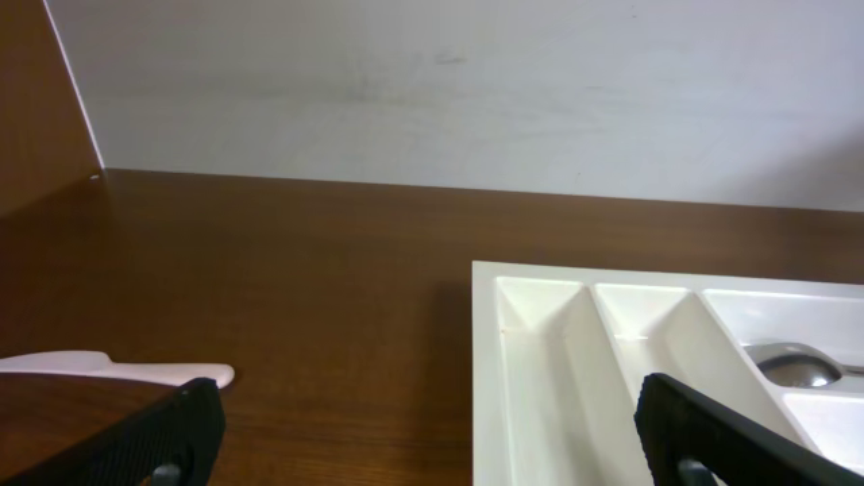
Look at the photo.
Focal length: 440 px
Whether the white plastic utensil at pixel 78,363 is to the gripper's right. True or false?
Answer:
False.
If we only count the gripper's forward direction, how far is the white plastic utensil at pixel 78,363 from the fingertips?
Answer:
Roughly 177 mm.
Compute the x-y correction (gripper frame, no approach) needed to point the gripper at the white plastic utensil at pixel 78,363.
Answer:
Left by 262 mm; down by 148 mm.
